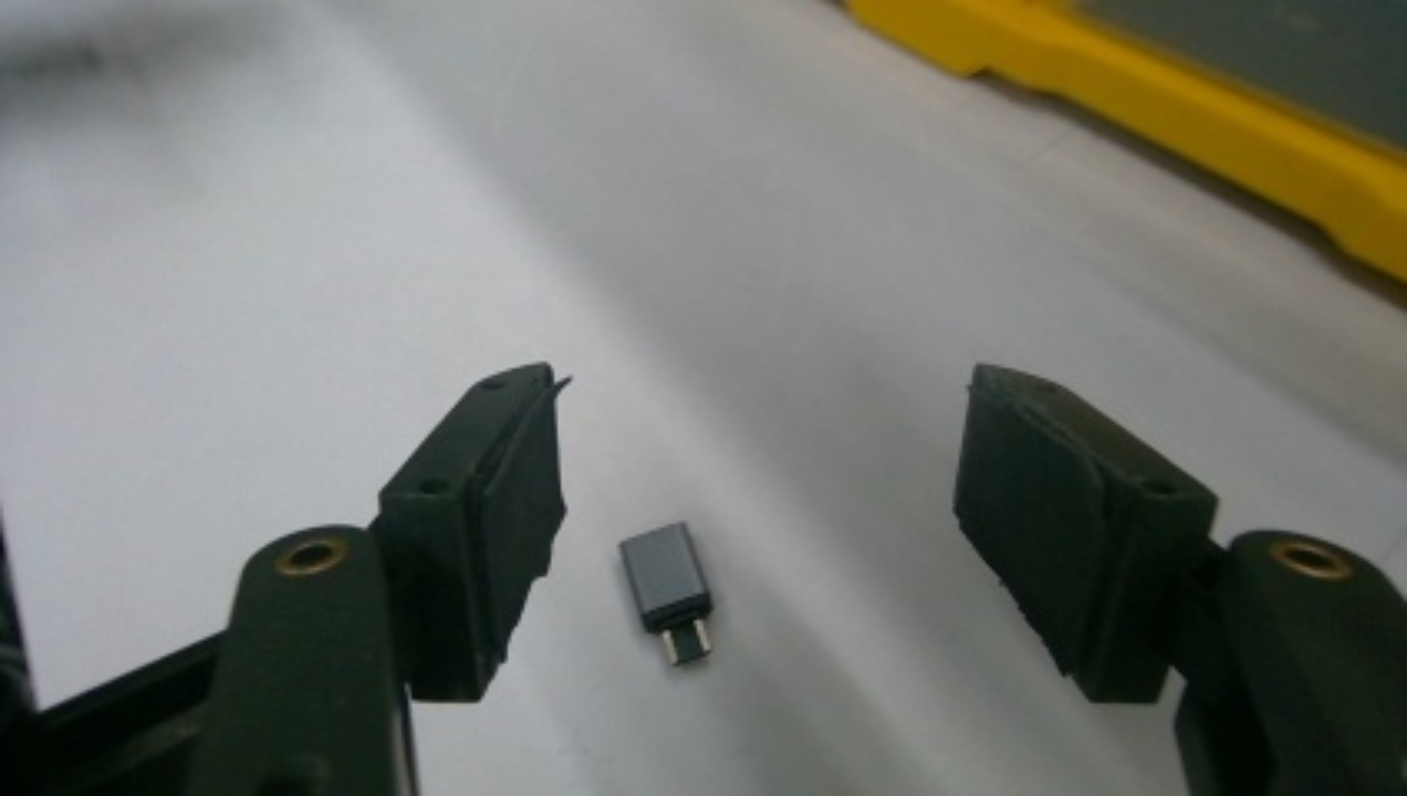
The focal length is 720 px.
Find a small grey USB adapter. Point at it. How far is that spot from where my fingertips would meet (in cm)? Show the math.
Where the fingertips would meet: pixel (759, 439), depth ≈ 11.2 cm
Small grey USB adapter: pixel (671, 595), depth ≈ 14.0 cm
Forward = object depth - fingertip depth = 14.0 - 11.2 = 2.8 cm
Right of the fingertips ≈ -1.5 cm
Down from the fingertips ≈ 3.2 cm
Straight-line distance = √(forward² + right² + down²) = √(2.8² + (-1.5)² + 3.2²) = 4.5 cm
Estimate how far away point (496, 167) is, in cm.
23.0
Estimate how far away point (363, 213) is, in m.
0.223
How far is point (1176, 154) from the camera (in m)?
0.208
